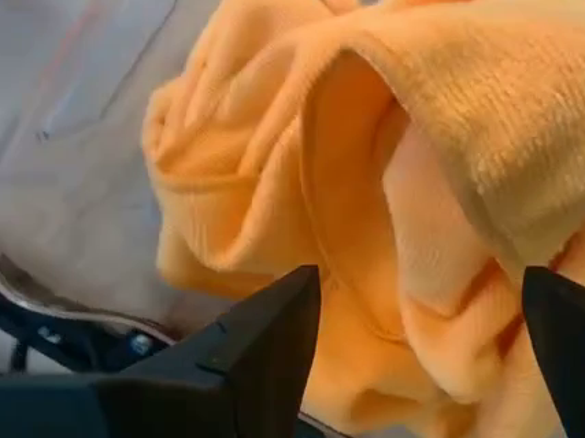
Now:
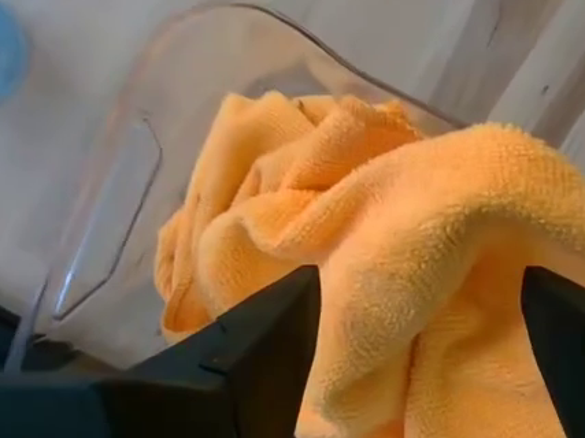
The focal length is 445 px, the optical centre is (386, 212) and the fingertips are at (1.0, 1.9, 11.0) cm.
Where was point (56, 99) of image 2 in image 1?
[29, 18]
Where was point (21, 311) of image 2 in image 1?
out of view
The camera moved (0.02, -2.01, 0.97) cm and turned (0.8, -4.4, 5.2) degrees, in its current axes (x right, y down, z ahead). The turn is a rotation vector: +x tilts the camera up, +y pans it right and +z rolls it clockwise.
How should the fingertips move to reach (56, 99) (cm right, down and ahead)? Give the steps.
Same point in image 1: (29, 18)
Lens distortion: small
With the camera's turn undone = (29, 18) rotated by (-0.8, 4.4, -5.2) degrees = (69, 66)
Disparity in y = 66 − 99 = -33 px
Pixels from centre = 66 − 212 = -146 px
Depth = (focal length × move down − pixels from centre × move ahead) ÷ disparity = (445 × (-2.01) − (-146) × 0.97) ÷ (-33) = (-894.45 − (-141.62)) ÷ (-33) = -752.83 ÷ (-33) = 22.8 cm
Right of the camera ≈ -17.1 cm
Down from the camera ≈ -5.9 cm
Offset = (right, down, depth) − fingertips = (-17.1, -5.9, 22.8) − (1.0, 1.9, 11.0) = (-18.1, -7.8, 11.8) cm
Would the fingertips close on that exact spot? no
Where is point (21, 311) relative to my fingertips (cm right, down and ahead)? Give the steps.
Same point in image 1: out of view, so can't triangulate
Depth ≈ 24.0 cm
Right of the camera ≈ -20.0 cm
Down from the camera ≈ 5.4 cm
Offset = (right, down, depth) − fingertips = (-20.0, 5.4, 24.0) − (1.0, 1.9, 11.0) = (-21.0, 3.5, 13.0) cm
Would the fingertips close on that exact spot? no
